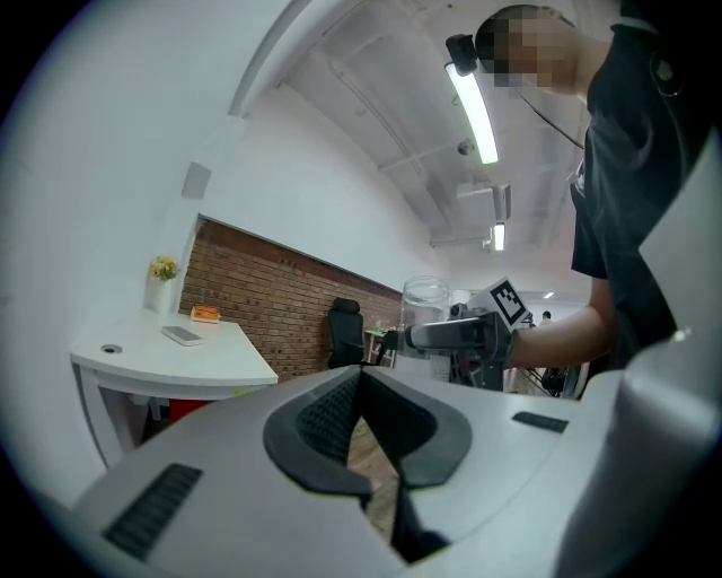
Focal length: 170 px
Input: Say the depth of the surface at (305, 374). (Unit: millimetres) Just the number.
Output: 1585
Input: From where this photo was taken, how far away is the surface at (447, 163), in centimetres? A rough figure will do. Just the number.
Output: 198
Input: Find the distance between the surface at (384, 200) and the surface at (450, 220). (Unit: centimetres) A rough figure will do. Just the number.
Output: 186
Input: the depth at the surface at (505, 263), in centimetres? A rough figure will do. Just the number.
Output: 364
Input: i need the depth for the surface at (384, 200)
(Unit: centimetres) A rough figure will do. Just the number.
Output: 225
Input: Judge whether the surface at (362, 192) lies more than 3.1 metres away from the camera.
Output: Nope.
